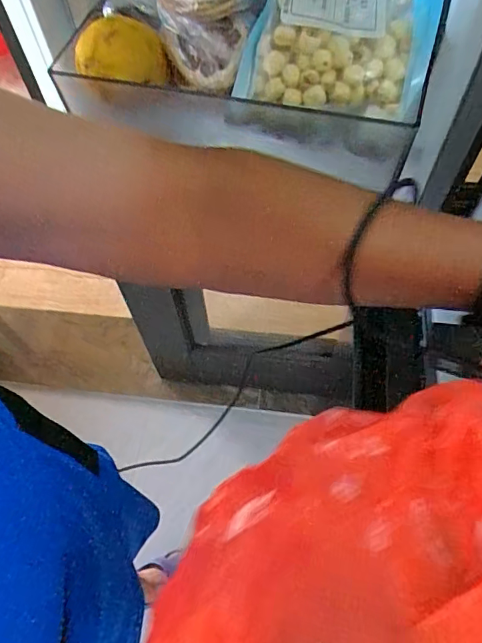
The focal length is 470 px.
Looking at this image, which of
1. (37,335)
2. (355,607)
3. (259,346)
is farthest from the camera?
(37,335)

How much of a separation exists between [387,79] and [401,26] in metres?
0.04

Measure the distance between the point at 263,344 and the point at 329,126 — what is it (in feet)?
3.31

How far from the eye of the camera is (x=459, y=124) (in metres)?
0.41

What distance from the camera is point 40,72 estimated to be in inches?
15.37

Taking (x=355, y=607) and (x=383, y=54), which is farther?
(x=383, y=54)

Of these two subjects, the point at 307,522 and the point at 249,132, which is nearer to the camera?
the point at 307,522

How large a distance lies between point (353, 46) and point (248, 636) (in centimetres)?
32.8

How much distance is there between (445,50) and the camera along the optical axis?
0.35 meters

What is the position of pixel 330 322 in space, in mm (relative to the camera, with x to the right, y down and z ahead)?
(270, 3, 1450)

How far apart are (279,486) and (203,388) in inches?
49.76

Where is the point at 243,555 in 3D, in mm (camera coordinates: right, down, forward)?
(1, 85, 175)

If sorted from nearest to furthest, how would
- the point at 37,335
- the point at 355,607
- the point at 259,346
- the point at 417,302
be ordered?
the point at 355,607 < the point at 417,302 < the point at 259,346 < the point at 37,335

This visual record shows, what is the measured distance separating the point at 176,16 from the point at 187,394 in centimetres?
119.9

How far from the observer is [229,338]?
130.3cm

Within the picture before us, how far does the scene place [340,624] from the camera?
0.16m

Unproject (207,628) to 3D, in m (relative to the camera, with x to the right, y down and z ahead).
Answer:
(-0.013, 0.114, 0.179)

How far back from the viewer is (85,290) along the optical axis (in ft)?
5.51

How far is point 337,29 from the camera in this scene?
305 millimetres

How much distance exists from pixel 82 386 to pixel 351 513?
4.724ft

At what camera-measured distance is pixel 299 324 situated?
1.50 metres

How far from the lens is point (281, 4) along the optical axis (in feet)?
1.01

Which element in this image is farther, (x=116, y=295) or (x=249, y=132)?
(x=116, y=295)
